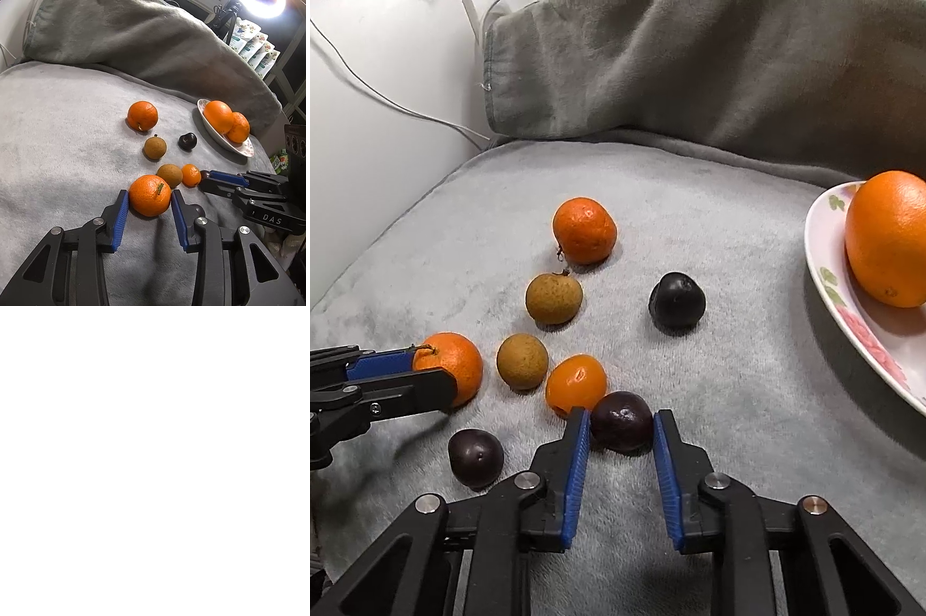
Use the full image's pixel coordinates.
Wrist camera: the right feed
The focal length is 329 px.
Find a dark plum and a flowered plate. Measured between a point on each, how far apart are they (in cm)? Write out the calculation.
Dark plum: at (622, 421), depth ~ 11.6 cm
Flowered plate: at (897, 366), depth ~ 9.7 cm
Offset in the image plane ~ 11.4 cm
Depth offset = 11.6 - 9.7 = 1.9 cm
Straight-line distance = sqrt(offset in the image plane**2 + depth offset**2) = sqrt(11.4**2 + 1.9**2) = 11.6 cm
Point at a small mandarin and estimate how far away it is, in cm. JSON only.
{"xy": [575, 384], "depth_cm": 13.0}
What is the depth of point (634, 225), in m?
0.210
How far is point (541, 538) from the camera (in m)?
0.064
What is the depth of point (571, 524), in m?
0.071
